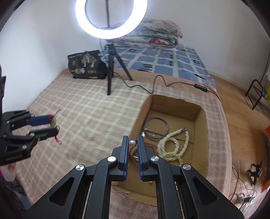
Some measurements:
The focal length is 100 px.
[INFO] shallower of the single white pearl located at x=132, y=143 and point x=134, y=52: the single white pearl located at x=132, y=143
[INFO] line length point x=115, y=62 to the single white pearl located at x=132, y=143: 24.4 inches
[INFO] depth difference (point x=115, y=62 farther than point x=126, y=73): 7.9 inches
[INFO] camera depth of point x=164, y=97: 11.2 inches
